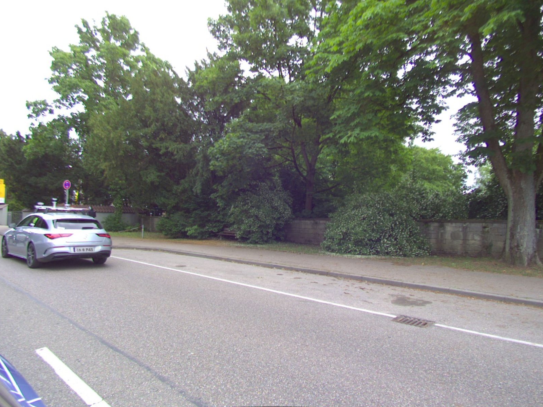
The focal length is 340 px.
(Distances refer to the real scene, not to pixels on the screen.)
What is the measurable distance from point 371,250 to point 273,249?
4219mm

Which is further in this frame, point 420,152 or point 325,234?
point 420,152

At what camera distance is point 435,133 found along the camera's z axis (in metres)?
13.1

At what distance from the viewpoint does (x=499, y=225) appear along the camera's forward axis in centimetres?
1187

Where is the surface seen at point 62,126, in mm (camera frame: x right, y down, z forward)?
(-14265, -5102, 23260)

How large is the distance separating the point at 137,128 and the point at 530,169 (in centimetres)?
1642

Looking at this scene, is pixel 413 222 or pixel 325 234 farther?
pixel 325 234

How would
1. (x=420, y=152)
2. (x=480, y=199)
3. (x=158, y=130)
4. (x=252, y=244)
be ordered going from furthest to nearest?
(x=420, y=152)
(x=158, y=130)
(x=252, y=244)
(x=480, y=199)

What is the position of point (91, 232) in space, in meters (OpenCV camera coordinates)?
(-4.18, 0.66, 7.92)

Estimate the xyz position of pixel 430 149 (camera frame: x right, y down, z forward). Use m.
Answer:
(29.46, -9.64, 62.22)

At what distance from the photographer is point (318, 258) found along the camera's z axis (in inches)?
470

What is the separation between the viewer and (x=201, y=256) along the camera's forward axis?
12.6 metres

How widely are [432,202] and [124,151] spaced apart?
48.9 ft

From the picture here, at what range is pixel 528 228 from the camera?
9.75m

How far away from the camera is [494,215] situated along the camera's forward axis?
12.6 meters

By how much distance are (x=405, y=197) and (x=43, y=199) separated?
2540 centimetres

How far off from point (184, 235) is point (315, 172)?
8.63m

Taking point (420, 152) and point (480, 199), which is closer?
point (480, 199)

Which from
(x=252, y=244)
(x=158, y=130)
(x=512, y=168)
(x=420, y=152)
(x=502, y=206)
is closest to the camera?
(x=512, y=168)

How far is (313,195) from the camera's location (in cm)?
1829

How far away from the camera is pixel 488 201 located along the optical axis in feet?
43.0

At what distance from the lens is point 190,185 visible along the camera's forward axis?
1884 cm

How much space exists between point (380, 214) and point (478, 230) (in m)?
3.54
